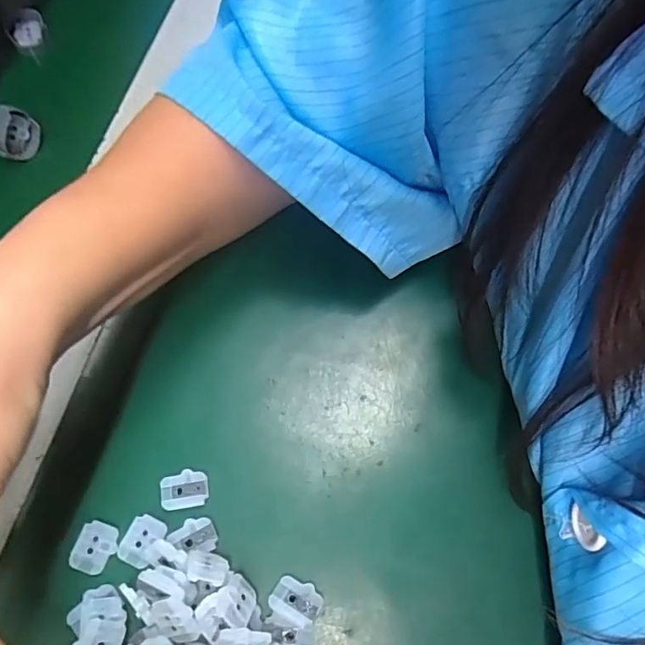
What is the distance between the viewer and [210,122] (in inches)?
8.84

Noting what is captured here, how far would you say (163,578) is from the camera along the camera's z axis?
0.677 ft

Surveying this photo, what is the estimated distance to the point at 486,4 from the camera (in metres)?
0.20

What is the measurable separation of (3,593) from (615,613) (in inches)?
9.71

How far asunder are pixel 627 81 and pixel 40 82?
40.1cm

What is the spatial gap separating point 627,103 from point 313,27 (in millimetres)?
144

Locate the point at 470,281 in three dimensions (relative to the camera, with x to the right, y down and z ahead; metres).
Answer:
(0.084, -0.022, 0.295)

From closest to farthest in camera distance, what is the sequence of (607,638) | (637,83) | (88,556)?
1. (637,83)
2. (607,638)
3. (88,556)

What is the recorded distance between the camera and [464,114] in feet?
0.72

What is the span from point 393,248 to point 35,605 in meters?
0.23

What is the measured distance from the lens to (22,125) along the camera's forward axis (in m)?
0.34

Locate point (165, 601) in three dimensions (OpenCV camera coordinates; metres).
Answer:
(-0.064, 0.113, 0.201)

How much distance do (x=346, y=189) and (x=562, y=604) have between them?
195 mm

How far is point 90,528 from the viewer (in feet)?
0.75

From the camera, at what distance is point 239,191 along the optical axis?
0.24m

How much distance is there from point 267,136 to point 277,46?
4.3cm

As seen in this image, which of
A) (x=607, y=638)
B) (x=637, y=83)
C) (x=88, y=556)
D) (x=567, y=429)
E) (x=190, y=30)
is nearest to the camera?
(x=637, y=83)

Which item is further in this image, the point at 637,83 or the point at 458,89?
the point at 458,89

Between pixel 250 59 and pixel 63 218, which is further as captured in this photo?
pixel 250 59

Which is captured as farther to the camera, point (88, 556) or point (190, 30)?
point (190, 30)

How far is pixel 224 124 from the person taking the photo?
224mm

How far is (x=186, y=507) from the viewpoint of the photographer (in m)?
0.23

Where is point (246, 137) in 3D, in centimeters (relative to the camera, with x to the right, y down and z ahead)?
(-3.1, -7.5, 22.6)
